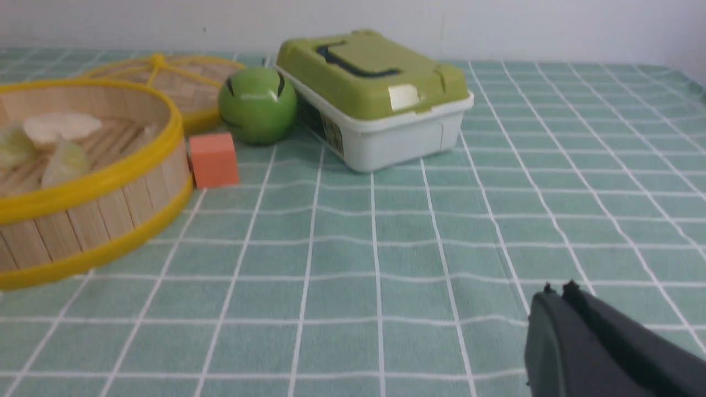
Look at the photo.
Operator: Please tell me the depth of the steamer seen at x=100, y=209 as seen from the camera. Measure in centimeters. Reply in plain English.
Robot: From where the picture was taken, the steamer seen at x=100, y=209 is about 32.5 centimeters away.
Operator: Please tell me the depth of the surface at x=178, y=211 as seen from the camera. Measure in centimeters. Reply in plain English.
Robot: From where the picture was taken, the surface at x=178, y=211 is about 39.3 centimeters away.
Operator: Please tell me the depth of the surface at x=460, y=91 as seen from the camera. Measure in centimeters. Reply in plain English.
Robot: From where the picture was taken, the surface at x=460, y=91 is about 45.5 centimeters away.
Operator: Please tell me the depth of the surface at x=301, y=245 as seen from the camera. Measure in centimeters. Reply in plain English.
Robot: From where the picture was taken, the surface at x=301, y=245 is about 36.8 centimeters away.
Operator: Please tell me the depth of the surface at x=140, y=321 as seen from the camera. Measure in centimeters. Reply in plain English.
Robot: From where the picture was taken, the surface at x=140, y=321 is about 30.3 centimeters away.
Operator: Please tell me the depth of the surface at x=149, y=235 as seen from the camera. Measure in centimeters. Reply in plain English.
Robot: From where the picture was taken, the surface at x=149, y=235 is about 36.7 centimeters away.
